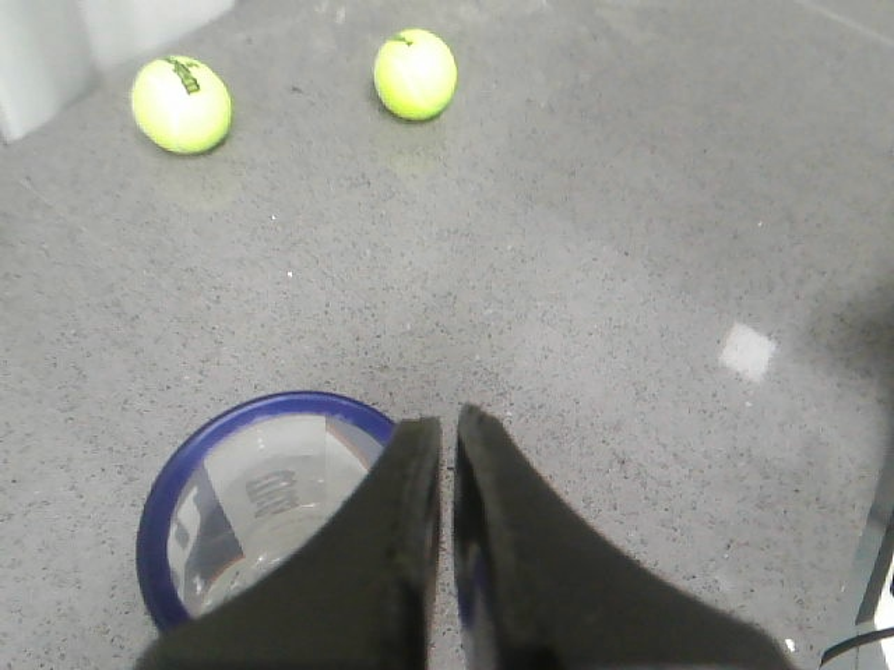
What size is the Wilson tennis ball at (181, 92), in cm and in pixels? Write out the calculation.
Real size ≈ 6.7 cm
Edges: (181, 56), (181, 152)
Size in the image = 152 - 56 = 96 px
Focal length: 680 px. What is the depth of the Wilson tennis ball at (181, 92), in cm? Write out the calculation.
Depth = focal length × real size / size in the image = 680 × 6.7 / 96 = 47.5 cm
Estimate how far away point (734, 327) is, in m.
0.50
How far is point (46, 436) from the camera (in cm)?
39.8
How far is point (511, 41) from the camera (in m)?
0.65
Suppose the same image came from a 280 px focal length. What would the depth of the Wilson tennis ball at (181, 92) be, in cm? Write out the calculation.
Depth = focal length × real size / size in the image = 280 × 6.7 / 96 = 19.5 cm
